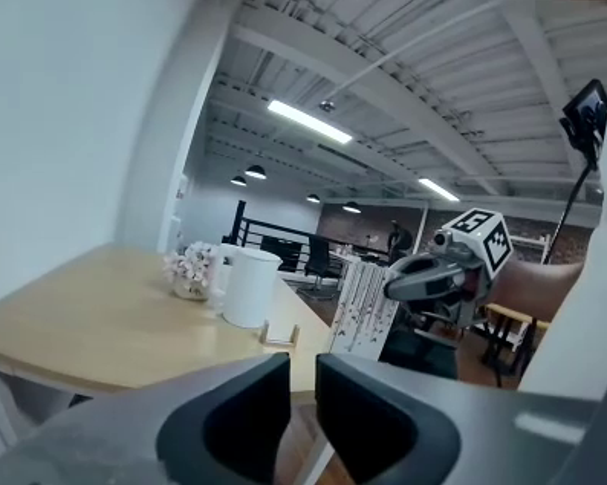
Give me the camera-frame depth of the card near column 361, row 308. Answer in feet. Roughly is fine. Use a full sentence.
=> The z-distance from the camera to the card near column 361, row 308 is 1 ft.
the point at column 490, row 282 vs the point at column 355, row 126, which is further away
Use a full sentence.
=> Of the two, the point at column 490, row 282 and the point at column 355, row 126, the farther is the point at column 355, row 126.
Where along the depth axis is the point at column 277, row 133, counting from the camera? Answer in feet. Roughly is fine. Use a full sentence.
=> The z-distance from the camera to the point at column 277, row 133 is 13 ft.
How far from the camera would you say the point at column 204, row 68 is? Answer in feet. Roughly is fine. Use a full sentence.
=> The point at column 204, row 68 is at a depth of 4 ft.
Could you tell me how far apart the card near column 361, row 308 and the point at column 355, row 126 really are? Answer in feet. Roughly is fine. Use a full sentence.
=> The 3D distance between the card near column 361, row 308 and the point at column 355, row 126 comes to 13 ft.
